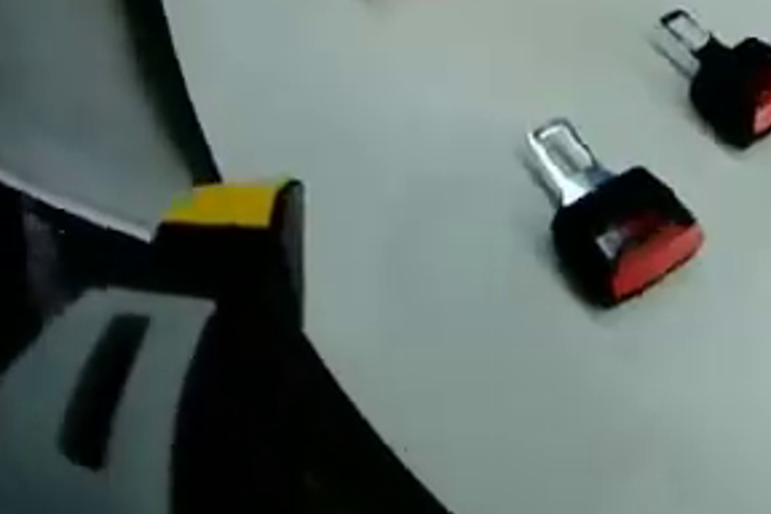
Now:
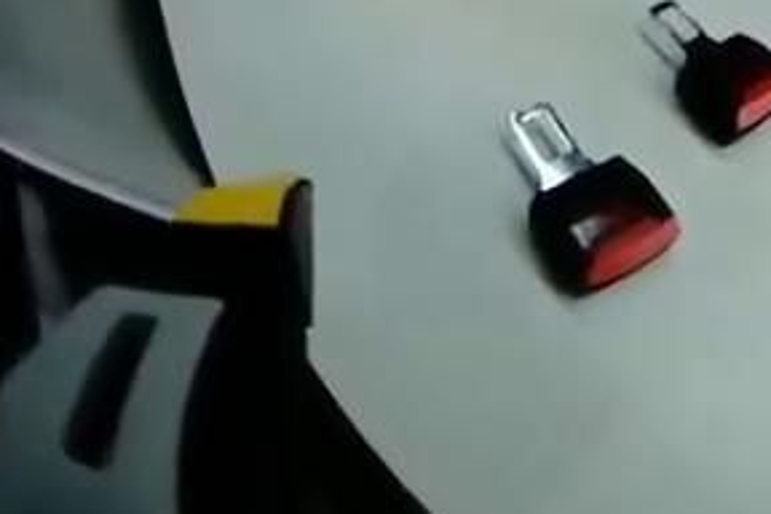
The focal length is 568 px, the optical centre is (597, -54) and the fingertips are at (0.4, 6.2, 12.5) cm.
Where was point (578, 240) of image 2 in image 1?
[603, 251]
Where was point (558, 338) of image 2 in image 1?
[584, 351]
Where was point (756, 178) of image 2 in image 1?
out of view
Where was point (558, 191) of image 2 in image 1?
[580, 205]
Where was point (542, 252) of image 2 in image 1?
[567, 266]
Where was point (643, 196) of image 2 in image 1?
[665, 205]
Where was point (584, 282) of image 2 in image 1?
[611, 293]
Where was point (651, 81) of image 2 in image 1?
[665, 90]
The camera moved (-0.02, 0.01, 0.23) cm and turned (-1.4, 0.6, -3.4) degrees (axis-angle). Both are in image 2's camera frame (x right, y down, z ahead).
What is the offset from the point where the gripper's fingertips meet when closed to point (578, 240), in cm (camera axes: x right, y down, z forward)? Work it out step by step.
Match in image 1: (603, 251)
Lens distortion: too large to triangulate
Depth by eye ~ 19.6 cm
Right of the camera ~ -0.7 cm
Down from the camera ~ 11.2 cm
Offset = (right, down, depth) - fingertips = (-0.7, 11.2, 19.6) - (0.4, 6.2, 12.5) = (-1.1, 5.0, 7.1) cm
Between the fingers? no
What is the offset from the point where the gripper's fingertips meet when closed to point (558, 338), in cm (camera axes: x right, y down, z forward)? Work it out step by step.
Match in image 1: (584, 351)
Lens distortion: too large to triangulate
Depth by eye ~ 18.1 cm
Right of the camera ~ -1.5 cm
Down from the camera ~ 15.2 cm
Offset = (right, down, depth) - fingertips = (-1.5, 15.2, 18.1) - (0.4, 6.2, 12.5) = (-1.9, 9.0, 5.6) cm
Between the fingers? no
